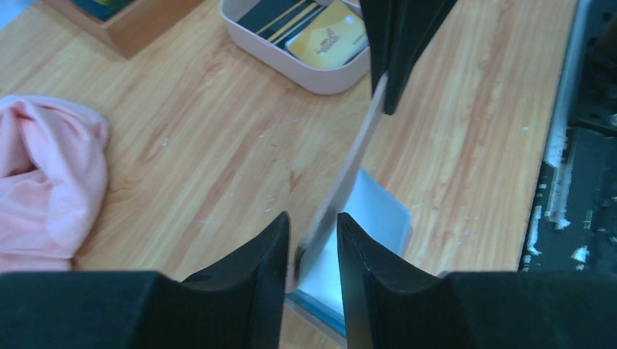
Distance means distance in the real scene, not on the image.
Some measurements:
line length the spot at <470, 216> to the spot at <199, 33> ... 38.6 centimeters
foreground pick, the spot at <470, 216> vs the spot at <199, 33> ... The spot at <470, 216>
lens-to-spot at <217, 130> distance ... 33.5 centimeters
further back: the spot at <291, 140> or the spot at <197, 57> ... The spot at <197, 57>
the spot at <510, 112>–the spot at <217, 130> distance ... 30.2 centimeters
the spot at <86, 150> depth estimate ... 29.3 centimeters
